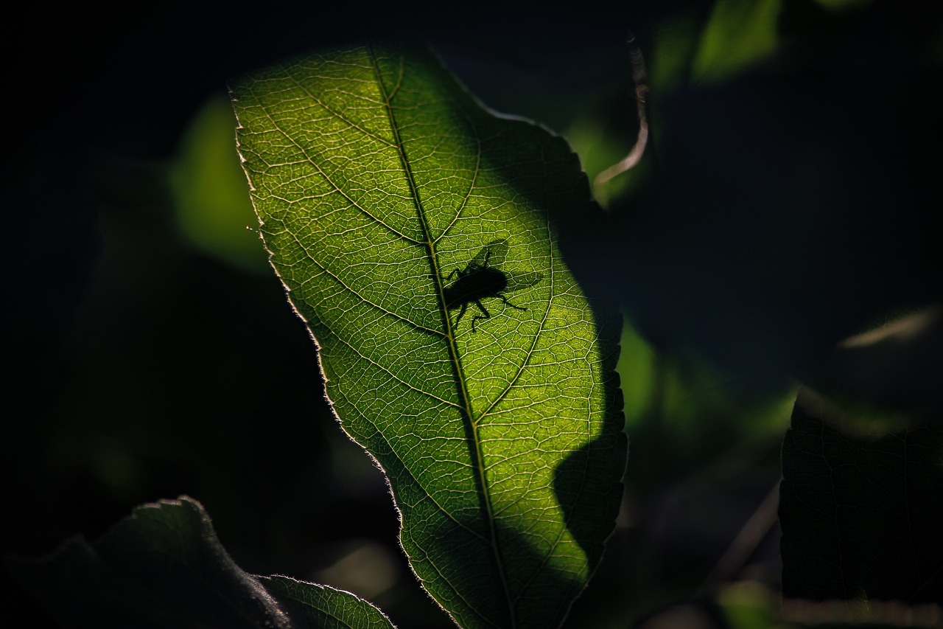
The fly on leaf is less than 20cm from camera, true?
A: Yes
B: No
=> A
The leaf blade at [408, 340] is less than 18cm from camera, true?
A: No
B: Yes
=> B
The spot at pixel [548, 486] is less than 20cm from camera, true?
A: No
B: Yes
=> B
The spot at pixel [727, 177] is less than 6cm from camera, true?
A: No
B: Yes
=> A
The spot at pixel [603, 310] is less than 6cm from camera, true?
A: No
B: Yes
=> A
